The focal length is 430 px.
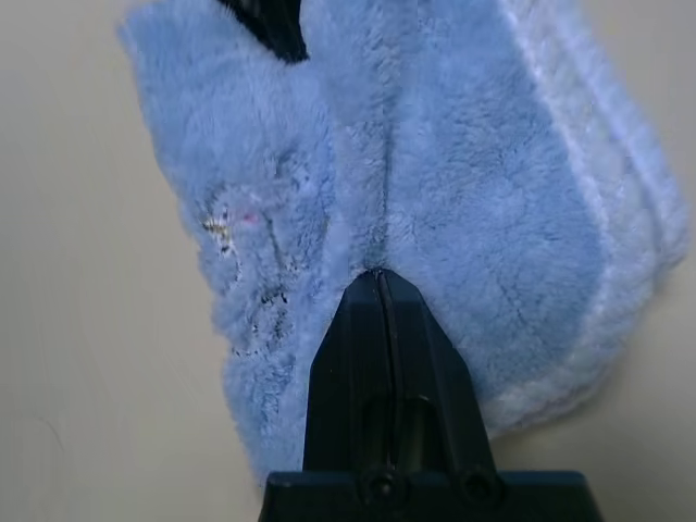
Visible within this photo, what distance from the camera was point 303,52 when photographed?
0.449 feet

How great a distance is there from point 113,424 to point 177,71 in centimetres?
11.8

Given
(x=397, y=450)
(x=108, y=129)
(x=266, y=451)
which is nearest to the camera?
(x=397, y=450)

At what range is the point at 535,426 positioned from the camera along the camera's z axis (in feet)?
0.38

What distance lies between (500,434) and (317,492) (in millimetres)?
68

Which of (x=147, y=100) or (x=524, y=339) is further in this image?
(x=147, y=100)

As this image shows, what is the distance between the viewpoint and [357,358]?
8.8cm

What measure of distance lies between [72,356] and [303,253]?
0.09m

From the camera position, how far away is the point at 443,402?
80 mm

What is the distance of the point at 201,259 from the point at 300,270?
3.1cm

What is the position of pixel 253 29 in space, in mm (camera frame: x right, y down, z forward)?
(-30, -78, 143)

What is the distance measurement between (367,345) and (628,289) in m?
0.06

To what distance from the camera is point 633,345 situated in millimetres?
123

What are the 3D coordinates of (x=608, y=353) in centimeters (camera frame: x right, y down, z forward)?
(6.3, 2.2, 10.0)

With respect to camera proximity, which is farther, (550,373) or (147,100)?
(147,100)

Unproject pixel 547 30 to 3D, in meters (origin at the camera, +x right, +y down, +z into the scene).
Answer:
(0.055, -0.062, 0.114)

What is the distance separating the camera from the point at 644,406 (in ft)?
0.39

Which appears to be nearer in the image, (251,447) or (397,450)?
(397,450)

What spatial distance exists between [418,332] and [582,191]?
56 millimetres

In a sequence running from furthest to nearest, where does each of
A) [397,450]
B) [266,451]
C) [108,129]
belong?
[108,129], [266,451], [397,450]

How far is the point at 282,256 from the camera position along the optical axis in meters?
0.13

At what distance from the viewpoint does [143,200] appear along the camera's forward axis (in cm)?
15.8

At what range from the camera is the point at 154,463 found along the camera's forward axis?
13.2 cm
